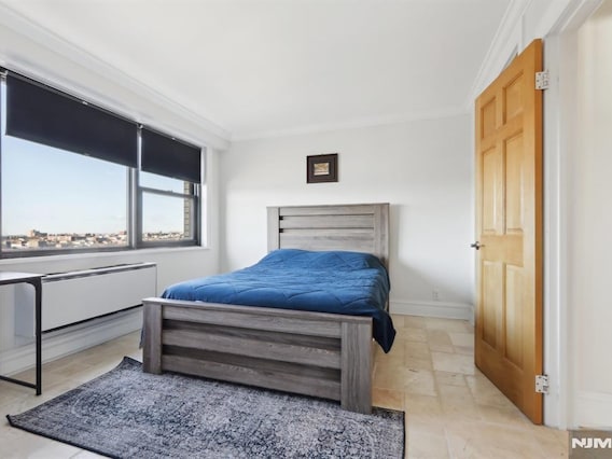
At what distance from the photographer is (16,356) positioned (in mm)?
2029

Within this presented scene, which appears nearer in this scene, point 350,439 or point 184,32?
point 350,439

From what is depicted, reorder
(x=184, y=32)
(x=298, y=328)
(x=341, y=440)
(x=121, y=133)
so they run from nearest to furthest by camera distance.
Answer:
(x=341, y=440), (x=298, y=328), (x=184, y=32), (x=121, y=133)

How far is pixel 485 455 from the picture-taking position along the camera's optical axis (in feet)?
4.47

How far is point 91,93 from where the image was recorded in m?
2.41

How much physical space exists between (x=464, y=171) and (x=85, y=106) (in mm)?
3650

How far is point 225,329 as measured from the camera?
6.18ft

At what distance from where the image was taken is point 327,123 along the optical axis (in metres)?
3.81

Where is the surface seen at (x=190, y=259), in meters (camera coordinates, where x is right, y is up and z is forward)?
(-1.40, -0.36, 3.73)

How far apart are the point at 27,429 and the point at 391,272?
3.24m

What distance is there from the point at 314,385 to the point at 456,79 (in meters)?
2.76

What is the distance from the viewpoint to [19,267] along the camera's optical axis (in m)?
2.04

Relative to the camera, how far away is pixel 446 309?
349 cm

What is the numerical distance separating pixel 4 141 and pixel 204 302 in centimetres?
175

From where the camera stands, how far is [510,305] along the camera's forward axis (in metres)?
1.86

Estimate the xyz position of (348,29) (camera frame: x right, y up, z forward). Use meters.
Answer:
(0.27, 1.30, 2.07)

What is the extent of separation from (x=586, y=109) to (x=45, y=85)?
3.32 meters

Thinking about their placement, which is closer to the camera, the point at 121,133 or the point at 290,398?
the point at 290,398

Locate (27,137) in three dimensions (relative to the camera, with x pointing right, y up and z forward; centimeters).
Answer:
(-192, 63, 208)

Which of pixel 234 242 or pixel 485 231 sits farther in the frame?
pixel 234 242

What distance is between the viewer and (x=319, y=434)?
146 cm

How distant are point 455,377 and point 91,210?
10.3 feet

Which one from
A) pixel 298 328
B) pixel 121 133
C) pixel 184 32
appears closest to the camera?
pixel 298 328
